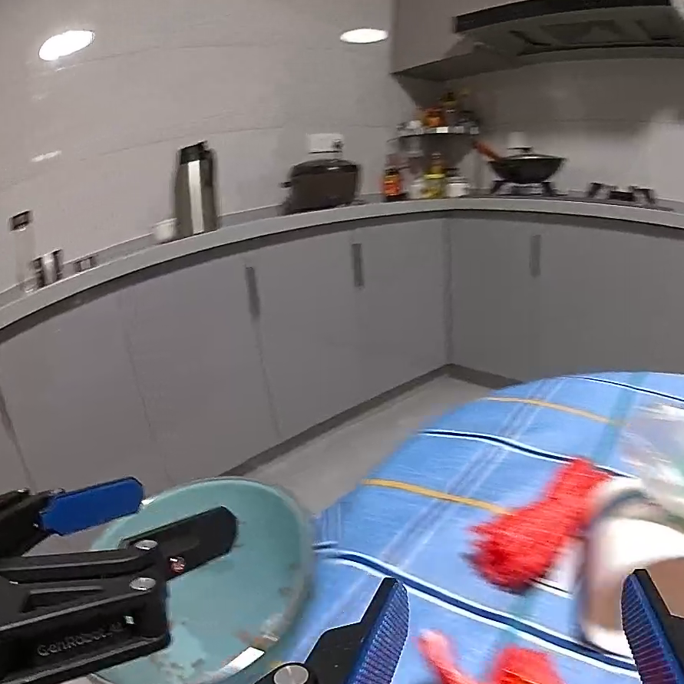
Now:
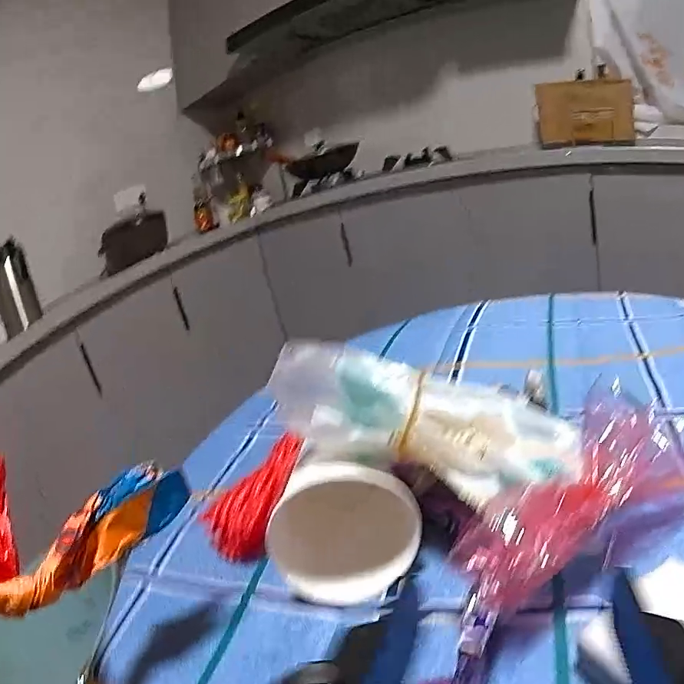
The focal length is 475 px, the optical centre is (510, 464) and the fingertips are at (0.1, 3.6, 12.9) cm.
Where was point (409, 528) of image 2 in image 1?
out of view
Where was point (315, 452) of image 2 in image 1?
[636, 502]
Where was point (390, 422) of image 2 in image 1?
out of view
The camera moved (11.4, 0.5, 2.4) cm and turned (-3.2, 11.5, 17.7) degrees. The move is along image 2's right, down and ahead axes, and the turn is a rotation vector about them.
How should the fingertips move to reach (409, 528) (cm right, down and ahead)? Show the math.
In image 1: out of view, so can't triangulate
Estimated depth ≈ 20.9 cm
Right of the camera = (x − centre x) × depth ÷ focal length = (409 − 510) × 20.9 ÷ 475 = -4.4 cm
Down from the camera = (y − centre y) × depth ÷ focal length = (528 − 464) × 20.9 ÷ 475 = 2.8 cm
Offset = (right, down, depth) − fingertips = (-4.4, 2.8, 20.9) − (0.1, 3.6, 12.9) = (-4.5, -0.8, 8.0) cm
Would the fingertips close on that exact spot? no
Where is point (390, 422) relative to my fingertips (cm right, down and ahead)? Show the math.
In image 1: out of view, so can't triangulate
Estimated depth ≈ 19.1 cm
Right of the camera = (x − centre x) × depth ÷ focal length = (390 − 510) × 19.1 ÷ 475 = -4.8 cm
Down from the camera = (y − centre y) × depth ÷ focal length = (422 − 464) × 19.1 ÷ 475 = -1.7 cm
Offset = (right, down, depth) − fingertips = (-4.8, -1.7, 19.1) − (0.1, 3.6, 12.9) = (-4.9, -5.3, 6.2) cm
Would the fingertips close on that exact spot? no
